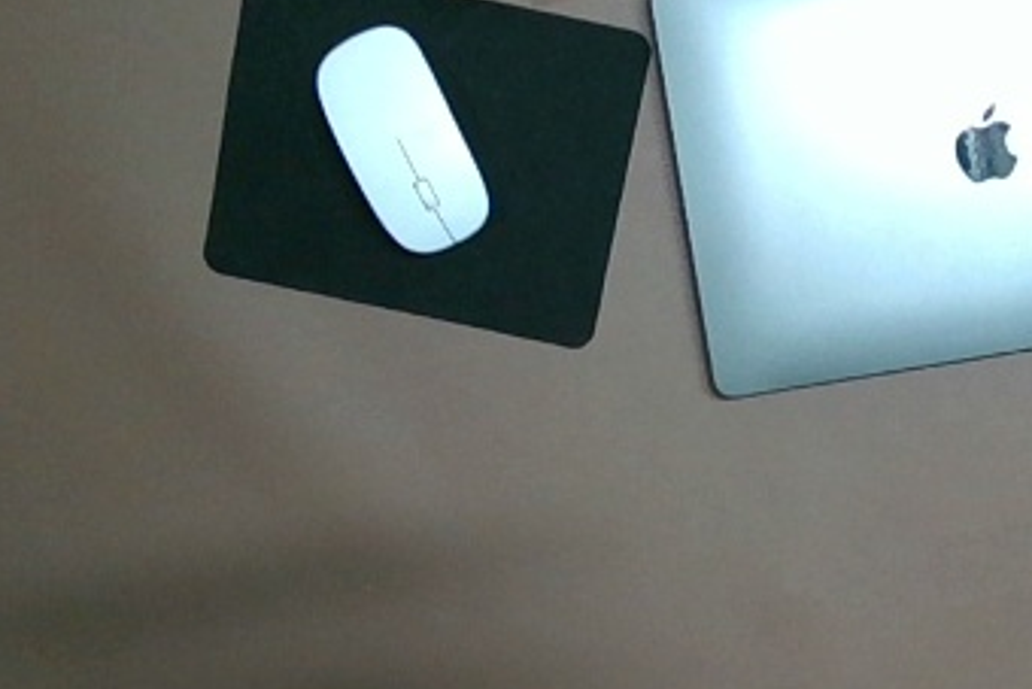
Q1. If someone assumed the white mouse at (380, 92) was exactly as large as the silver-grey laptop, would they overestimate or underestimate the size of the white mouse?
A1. overestimate

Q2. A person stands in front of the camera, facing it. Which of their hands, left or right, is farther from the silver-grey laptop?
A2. right

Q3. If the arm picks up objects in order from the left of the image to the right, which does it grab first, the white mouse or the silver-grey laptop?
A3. the white mouse

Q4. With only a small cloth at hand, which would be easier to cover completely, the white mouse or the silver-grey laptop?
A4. the white mouse

